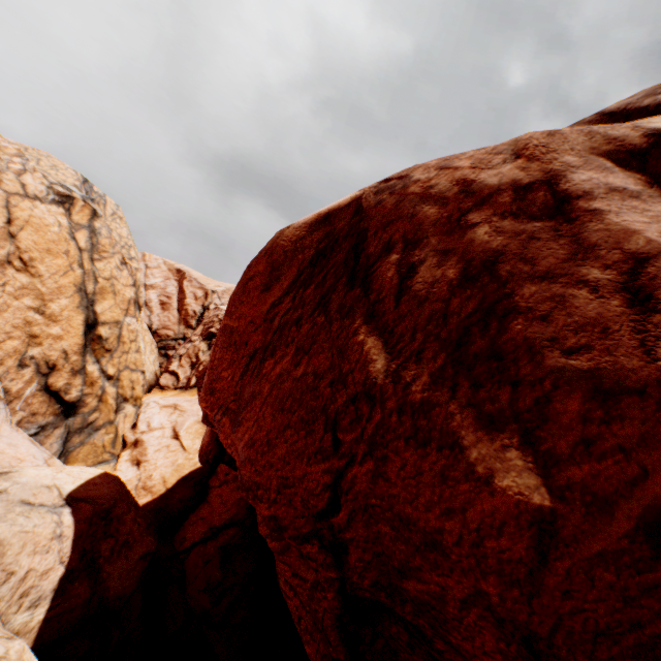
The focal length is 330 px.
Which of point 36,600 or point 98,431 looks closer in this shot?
point 36,600

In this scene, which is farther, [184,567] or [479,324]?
[184,567]

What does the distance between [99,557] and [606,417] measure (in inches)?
430

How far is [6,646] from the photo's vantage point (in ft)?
16.9

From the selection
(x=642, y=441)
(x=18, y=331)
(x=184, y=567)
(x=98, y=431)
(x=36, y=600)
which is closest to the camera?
(x=642, y=441)

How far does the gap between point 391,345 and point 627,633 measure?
368cm

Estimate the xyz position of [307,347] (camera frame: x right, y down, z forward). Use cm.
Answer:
(-41, 30, 582)

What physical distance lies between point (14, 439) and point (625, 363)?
1813cm

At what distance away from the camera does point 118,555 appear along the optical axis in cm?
866

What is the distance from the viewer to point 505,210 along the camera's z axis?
15.9 ft

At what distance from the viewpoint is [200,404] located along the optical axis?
8.78m

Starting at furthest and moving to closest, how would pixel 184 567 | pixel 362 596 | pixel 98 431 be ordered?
1. pixel 98 431
2. pixel 184 567
3. pixel 362 596

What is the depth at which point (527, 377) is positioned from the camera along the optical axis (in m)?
3.78

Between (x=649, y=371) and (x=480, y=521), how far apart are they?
227cm

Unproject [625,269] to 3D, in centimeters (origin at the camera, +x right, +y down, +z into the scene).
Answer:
(340, -71, 381)

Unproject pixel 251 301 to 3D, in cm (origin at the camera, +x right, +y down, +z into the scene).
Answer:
(-168, -63, 702)

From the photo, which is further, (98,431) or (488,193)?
(98,431)

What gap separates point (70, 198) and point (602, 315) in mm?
26361

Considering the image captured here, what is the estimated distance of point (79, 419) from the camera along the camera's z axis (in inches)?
818

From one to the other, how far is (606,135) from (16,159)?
2569cm

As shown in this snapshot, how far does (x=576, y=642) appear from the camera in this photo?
3.25m

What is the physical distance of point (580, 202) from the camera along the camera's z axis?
440 centimetres

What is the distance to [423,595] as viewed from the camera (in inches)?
170
